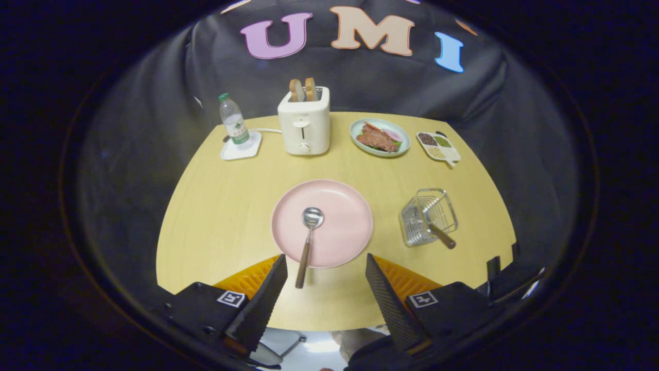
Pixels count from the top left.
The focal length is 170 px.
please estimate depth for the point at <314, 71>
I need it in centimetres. About 53.0 centimetres.
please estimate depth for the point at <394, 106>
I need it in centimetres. About 68.0 centimetres.
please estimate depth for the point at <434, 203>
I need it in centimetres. About 33.4 centimetres.
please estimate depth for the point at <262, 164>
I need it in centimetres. About 45.8 centimetres.
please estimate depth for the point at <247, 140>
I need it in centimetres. About 47.5 centimetres.
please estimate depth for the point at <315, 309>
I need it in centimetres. About 24.6 centimetres.
